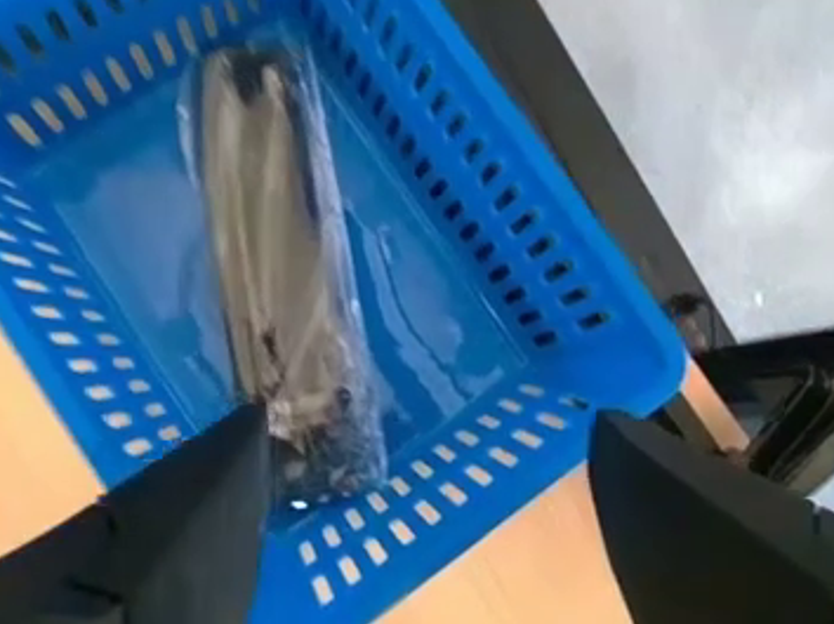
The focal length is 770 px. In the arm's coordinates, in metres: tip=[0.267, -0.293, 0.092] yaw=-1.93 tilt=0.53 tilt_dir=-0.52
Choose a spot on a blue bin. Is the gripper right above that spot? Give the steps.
Blue bin: pixel (512, 201)
Spot straight below the gripper: (371, 442)
Gap right in the image ≈ 0.030 m
Gap up in the image ≈ 0.057 m
Image right, in the arm's axes = (cos(yaw), sin(yaw)) = (cos(-1.93), sin(-1.93)) = (-0.352, -0.936)
Image up, in the arm's axes = (-sin(yaw), cos(yaw)) = (0.936, -0.352)
Move = gap right × image right + gap up × image up = 0.030 × (-0.352, -0.936) + 0.057 × (0.936, -0.352) = (0.043, -0.048) m
New position = tip + move = (0.267, -0.293) + (0.043, -0.048) = (0.310, -0.341) m
Distance to move = √(0.043² + (-0.048)²) = 0.064 m
Lined up (within 0.02 m)? 0.064 ≥ 0.02, so no
